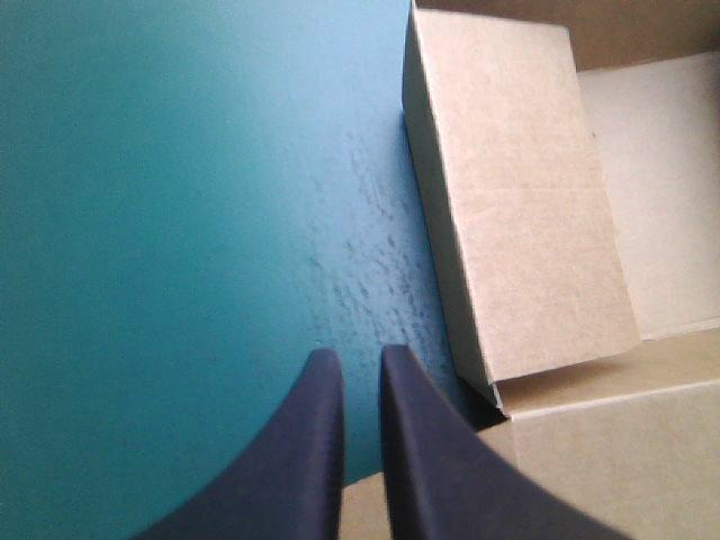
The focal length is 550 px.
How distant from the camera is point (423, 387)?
9.6 centimetres

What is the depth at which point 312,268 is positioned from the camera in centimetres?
35.1

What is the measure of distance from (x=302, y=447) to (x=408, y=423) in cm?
1.7

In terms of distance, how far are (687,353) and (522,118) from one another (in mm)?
135

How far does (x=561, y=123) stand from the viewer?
0.267 meters

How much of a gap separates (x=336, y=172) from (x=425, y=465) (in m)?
0.299

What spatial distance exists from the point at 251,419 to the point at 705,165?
320 millimetres

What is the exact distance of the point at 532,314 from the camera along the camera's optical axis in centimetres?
23.8

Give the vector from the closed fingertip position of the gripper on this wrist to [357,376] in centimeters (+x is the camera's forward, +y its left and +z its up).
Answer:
(21.8, 0.1, -5.0)

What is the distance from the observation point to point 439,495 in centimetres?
6.6

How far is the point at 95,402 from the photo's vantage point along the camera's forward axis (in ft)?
1.126

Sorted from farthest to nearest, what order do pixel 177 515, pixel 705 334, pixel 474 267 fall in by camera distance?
1. pixel 705 334
2. pixel 474 267
3. pixel 177 515

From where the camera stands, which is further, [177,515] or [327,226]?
[327,226]

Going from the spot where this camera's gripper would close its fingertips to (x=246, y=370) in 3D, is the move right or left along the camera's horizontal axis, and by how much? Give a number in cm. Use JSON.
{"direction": "left", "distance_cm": 6.9}

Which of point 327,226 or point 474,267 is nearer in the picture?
point 474,267

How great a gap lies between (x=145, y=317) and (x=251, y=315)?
0.067m

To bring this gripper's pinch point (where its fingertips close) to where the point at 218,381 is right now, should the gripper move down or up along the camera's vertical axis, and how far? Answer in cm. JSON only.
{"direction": "down", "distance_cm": 5.4}

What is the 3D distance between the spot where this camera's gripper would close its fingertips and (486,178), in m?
0.151

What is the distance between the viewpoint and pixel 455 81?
25.3cm

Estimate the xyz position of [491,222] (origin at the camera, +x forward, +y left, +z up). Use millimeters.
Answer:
(243, -59, 9)

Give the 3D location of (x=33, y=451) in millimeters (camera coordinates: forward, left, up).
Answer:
(340, 195, -127)

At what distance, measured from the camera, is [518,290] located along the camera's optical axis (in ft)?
0.784

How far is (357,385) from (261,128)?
178 mm

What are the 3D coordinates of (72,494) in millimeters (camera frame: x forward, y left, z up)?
(334, 168, -150)

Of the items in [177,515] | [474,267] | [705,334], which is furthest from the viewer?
[705,334]

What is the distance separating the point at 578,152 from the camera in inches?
10.46
